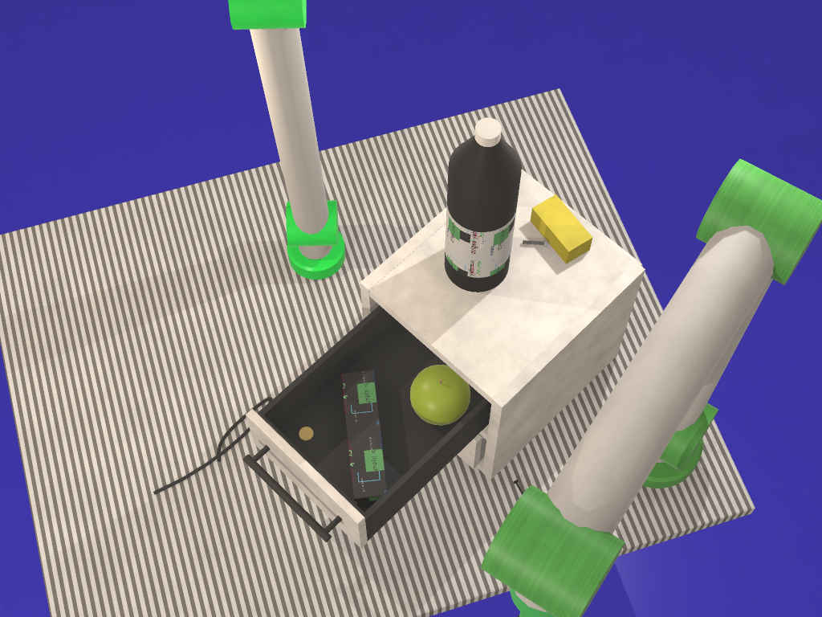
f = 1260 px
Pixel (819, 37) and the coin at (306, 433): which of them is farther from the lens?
pixel (819, 37)

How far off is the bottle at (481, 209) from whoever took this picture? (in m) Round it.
1.5 meters

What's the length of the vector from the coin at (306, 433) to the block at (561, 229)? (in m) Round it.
0.4 meters

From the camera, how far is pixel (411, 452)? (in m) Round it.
1.7 meters

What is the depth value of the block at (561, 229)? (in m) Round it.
1.7 meters

